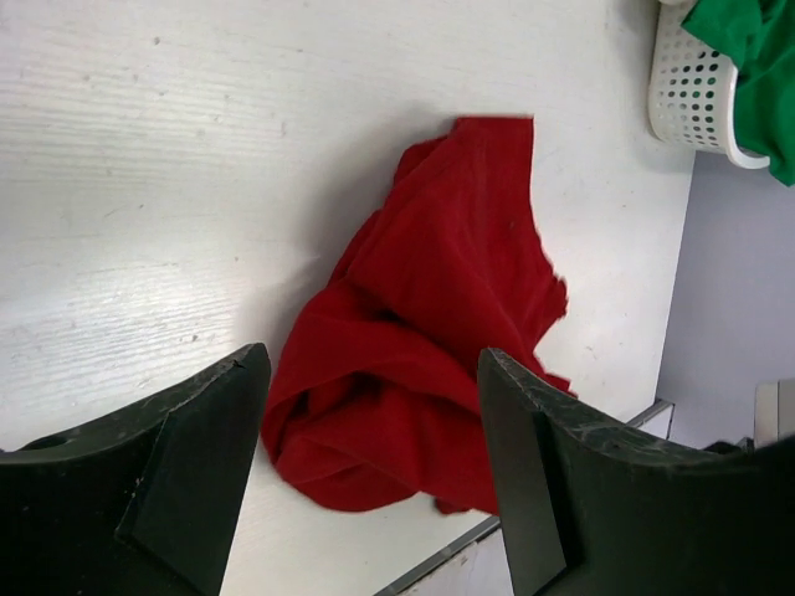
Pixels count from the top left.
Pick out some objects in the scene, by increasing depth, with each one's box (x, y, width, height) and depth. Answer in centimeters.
- red cloth: [262, 118, 306, 395]; 25.4 cm
- white plastic basket: [648, 0, 121, 169]; 46.3 cm

